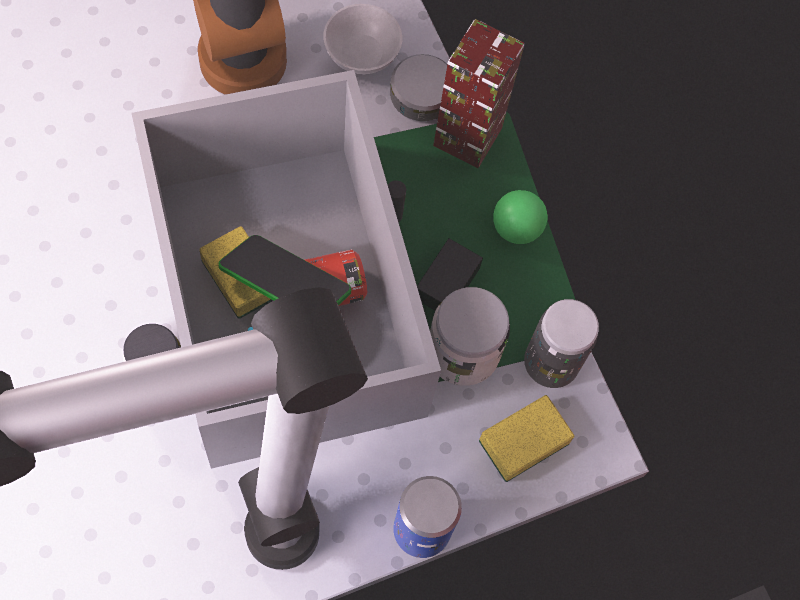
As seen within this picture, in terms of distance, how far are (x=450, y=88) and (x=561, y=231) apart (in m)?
1.018

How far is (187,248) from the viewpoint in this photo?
1549 millimetres

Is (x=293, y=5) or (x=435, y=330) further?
(x=293, y=5)

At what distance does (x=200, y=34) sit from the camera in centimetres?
167.0

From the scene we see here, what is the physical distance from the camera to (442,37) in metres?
2.621

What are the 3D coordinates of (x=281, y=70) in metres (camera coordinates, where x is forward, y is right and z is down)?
(1.632, -0.154, -0.298)

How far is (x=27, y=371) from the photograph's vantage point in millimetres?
1481

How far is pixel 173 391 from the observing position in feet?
2.897

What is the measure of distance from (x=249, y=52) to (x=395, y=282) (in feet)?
1.232

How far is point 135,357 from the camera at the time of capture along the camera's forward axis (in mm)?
1394

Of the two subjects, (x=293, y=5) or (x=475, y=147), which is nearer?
(x=475, y=147)

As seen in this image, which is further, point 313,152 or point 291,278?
point 313,152

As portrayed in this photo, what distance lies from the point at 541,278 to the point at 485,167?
0.548ft

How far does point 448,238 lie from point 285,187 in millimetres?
220

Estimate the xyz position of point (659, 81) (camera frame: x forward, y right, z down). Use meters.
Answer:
(2.613, 0.538, -0.453)

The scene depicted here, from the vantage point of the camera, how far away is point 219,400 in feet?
2.920

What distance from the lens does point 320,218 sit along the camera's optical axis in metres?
1.576
